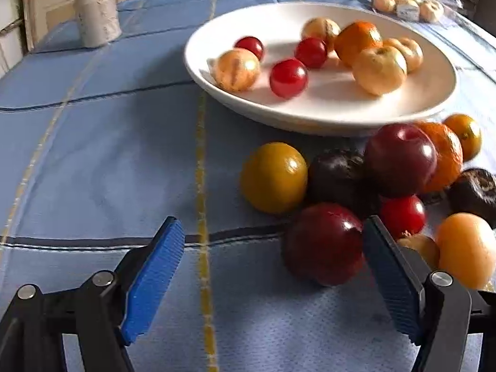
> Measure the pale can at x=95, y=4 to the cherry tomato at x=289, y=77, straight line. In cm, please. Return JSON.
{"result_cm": 30.9}
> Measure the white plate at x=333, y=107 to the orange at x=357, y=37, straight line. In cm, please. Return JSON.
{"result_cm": 7.6}
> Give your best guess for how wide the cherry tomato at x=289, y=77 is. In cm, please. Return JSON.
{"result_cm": 3.1}
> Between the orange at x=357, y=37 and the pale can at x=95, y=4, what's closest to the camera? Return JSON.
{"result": "orange"}
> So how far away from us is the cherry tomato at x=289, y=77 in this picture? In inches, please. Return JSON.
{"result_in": 8.4}
